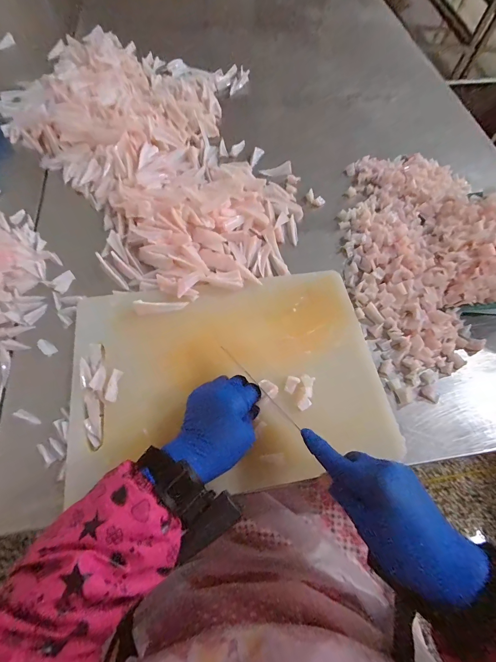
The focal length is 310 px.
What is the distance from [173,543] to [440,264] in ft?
1.60

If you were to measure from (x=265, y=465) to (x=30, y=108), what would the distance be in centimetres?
76.9

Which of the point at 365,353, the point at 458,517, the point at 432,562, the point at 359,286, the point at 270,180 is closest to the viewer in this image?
the point at 432,562

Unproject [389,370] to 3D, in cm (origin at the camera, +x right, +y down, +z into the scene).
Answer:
(19.0, 5.3, 41.4)

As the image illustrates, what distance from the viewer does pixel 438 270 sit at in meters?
0.45

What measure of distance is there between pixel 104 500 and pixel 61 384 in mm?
185

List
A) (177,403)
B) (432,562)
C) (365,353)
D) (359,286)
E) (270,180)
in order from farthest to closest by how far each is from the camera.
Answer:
1. (270,180)
2. (359,286)
3. (365,353)
4. (177,403)
5. (432,562)

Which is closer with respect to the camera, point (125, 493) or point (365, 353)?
point (125, 493)

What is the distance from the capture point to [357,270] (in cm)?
47.6

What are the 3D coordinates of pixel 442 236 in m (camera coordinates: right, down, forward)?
(0.310, -0.151, 0.491)

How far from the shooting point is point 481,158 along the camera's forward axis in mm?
657

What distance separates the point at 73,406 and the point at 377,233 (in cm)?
49.8

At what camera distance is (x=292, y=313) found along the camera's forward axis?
0.44 m

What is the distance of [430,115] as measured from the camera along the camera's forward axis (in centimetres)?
69.4

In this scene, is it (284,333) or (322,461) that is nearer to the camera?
(322,461)

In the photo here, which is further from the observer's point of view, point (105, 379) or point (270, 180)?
point (270, 180)

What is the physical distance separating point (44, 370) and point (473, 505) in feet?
4.69

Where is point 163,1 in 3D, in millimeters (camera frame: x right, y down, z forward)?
(-232, -906, 848)

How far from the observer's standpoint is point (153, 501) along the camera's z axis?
25.5 centimetres

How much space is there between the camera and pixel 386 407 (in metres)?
0.38

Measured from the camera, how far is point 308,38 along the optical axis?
81.6 cm

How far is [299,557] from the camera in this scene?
0.35 metres

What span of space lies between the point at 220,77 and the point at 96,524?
0.86m
